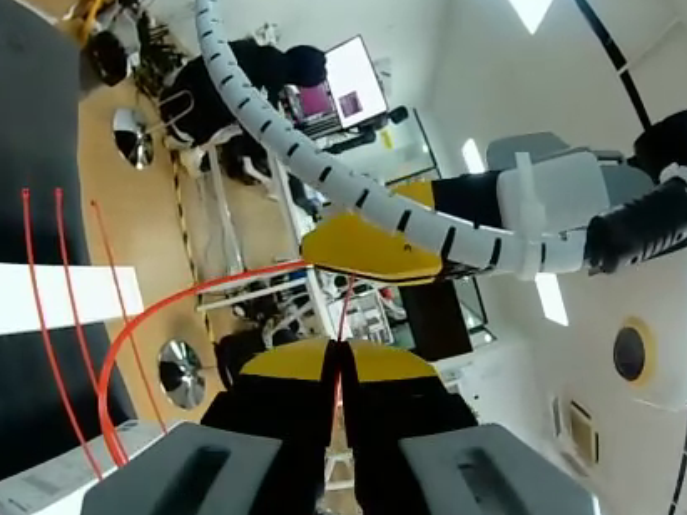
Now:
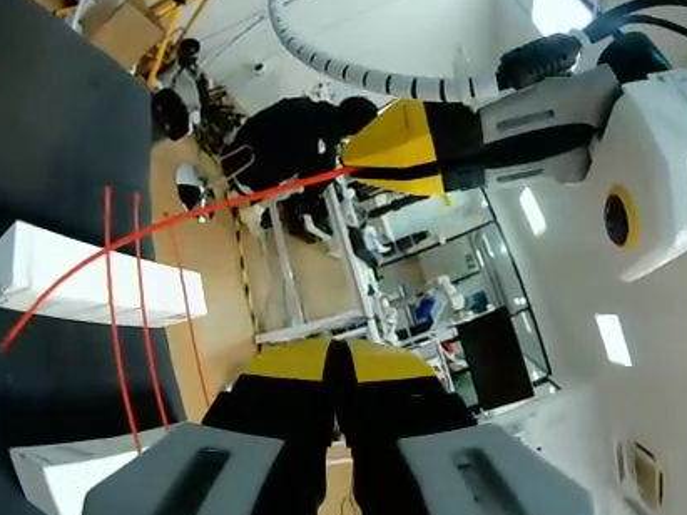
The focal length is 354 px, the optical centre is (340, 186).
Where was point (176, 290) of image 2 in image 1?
[109, 288]
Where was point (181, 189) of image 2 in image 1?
[118, 136]
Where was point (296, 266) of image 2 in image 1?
[234, 209]
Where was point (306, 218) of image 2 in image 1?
[246, 160]
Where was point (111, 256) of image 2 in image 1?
[36, 271]
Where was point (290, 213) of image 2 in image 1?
[229, 155]
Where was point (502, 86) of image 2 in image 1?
[578, 265]
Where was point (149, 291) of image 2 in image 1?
[80, 295]
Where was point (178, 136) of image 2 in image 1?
[115, 81]
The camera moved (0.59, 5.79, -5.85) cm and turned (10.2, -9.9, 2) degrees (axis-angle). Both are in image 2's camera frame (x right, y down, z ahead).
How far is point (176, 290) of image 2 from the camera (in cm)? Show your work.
Same point in image 1: (109, 288)
Lens distortion: too large to triangulate
Estimated depth ≈ 40.2 cm
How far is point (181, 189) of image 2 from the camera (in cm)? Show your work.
Same point in image 1: (118, 136)
Lens distortion: too large to triangulate
Estimated depth ≈ 188.4 cm
